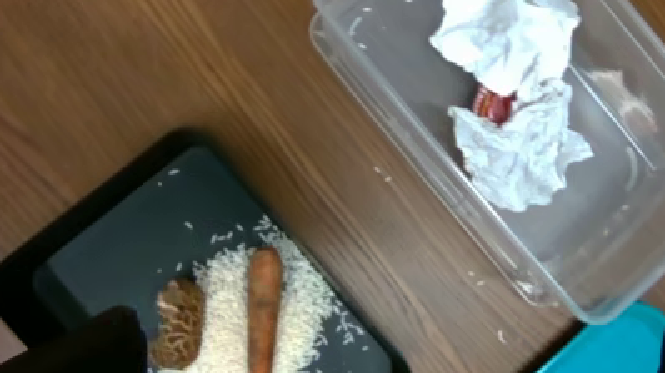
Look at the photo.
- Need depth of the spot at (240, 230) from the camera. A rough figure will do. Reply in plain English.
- The image puts the spot at (240, 230) at a depth of 45 centimeters.
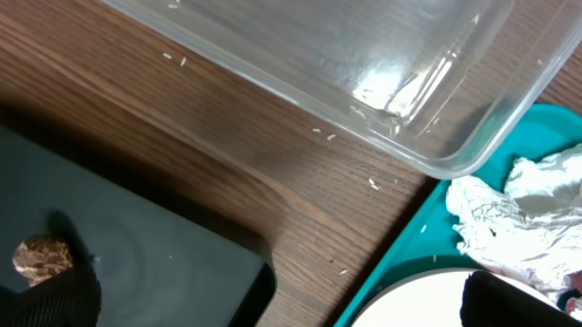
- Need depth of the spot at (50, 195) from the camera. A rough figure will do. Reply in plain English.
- The image puts the spot at (50, 195) at a depth of 30 centimeters.
